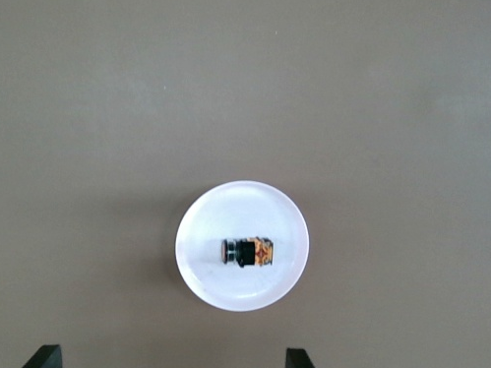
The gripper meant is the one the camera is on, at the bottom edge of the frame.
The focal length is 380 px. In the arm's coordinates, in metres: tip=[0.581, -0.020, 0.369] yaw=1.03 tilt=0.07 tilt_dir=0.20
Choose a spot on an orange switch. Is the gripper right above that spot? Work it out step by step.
Orange switch: pixel (246, 251)
Where the gripper would land: (179, 218)
Gap right in the image ≈ 0.089 m
Gap up in the image ≈ -0.042 m
Image right, in the arm's axes = (cos(yaw), sin(yaw)) = (cos(1.03), sin(1.03)) = (0.515, 0.857)
Image up, in the arm's axes = (-sin(yaw), cos(yaw)) = (-0.857, 0.515)
Move = gap right · image right + gap up · image up = 0.089 · (0.515, 0.857) + (-0.042) · (-0.857, 0.515) = (0.082, 0.055) m
Goal = tip + move = (0.581, -0.020) + (0.082, 0.055) = (0.663, 0.035) m
Length of the move = √(0.082² + 0.055²) = 0.099 m
Lined up (within 0.02 m)? 0.099 ≥ 0.02, so no
